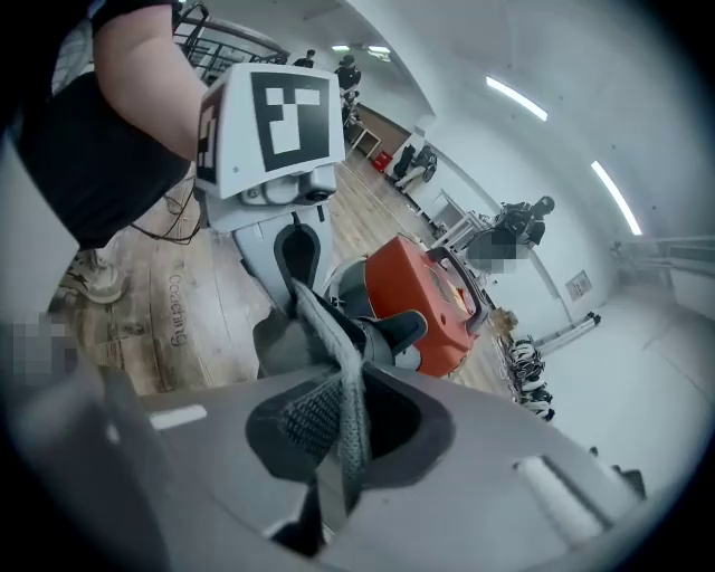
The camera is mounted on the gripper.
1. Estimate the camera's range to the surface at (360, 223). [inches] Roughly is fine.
Around 50 inches
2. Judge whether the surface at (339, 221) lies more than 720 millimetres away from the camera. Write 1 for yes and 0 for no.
1
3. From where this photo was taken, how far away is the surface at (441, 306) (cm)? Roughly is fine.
Around 19 centimetres
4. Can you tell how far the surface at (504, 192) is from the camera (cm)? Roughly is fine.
Around 277 centimetres
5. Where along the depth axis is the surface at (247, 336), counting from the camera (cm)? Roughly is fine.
Around 39 centimetres
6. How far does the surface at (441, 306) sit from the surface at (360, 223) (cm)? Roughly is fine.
Around 118 centimetres
